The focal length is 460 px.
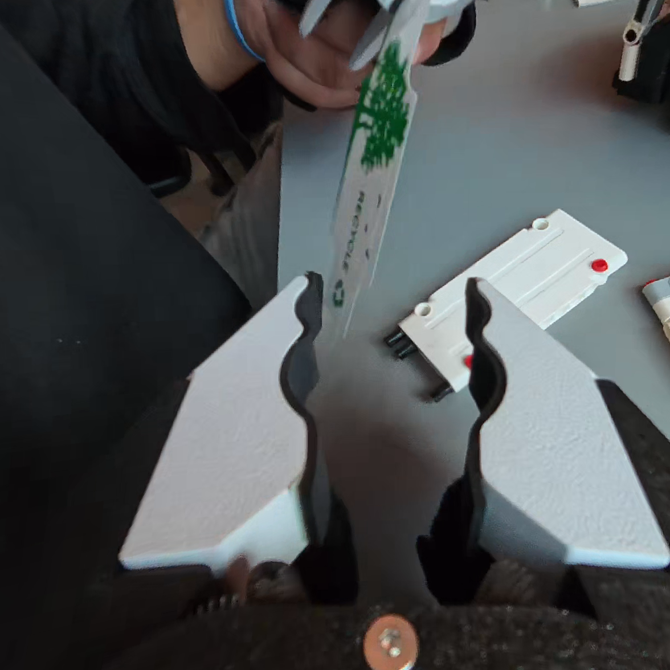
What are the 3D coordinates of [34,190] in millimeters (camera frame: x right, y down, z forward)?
(-130, -65, 228)

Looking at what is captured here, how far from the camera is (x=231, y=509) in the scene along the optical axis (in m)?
0.071

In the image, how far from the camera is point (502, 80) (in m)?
0.256

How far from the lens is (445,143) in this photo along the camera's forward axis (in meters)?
0.244

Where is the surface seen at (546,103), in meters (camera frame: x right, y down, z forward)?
(0.118, -0.126, 0.234)

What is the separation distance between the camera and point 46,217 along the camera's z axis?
229 millimetres

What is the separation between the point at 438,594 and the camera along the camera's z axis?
14.1 cm

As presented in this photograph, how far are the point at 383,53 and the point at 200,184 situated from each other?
1.519 m

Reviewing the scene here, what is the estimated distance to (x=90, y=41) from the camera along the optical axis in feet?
1.036

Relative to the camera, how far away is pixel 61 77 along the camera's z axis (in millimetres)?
329

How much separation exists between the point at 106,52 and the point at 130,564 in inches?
13.45

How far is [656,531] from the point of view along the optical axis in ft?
0.193

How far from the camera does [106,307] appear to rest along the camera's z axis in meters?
0.241

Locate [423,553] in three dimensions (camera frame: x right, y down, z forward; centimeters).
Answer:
(3.1, 7.1, 14.8)
